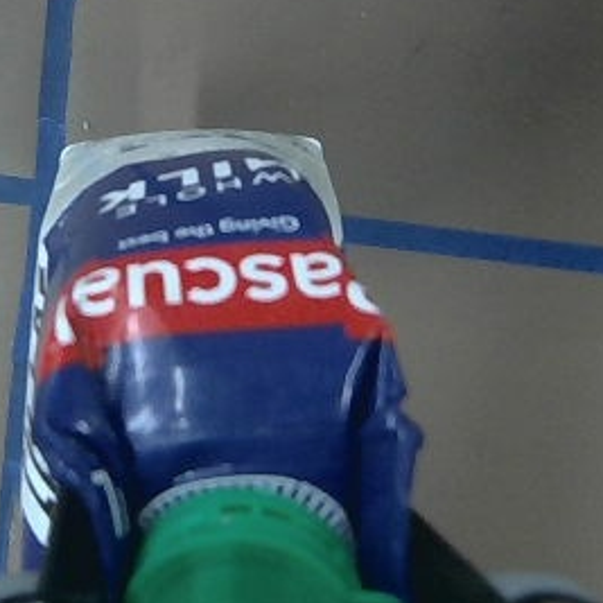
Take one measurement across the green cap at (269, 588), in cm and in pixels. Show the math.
Physical size ≈ 2.7 cm
Edges: (127, 588), (360, 588)
Size in the image = 360 − 127 = 233 px
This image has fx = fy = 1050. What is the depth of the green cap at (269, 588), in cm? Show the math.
Distance from the camera = focal length × physical size / size in the image = 1050 × 2.7 / 233 = 12.2 cm
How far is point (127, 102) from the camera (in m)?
0.370
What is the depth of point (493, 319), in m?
0.376
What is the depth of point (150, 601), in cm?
12.1
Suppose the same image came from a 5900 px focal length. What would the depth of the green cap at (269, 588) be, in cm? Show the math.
Distance from the camera = focal length × physical size / size in the image = 5900 × 2.7 / 233 = 68.4 cm
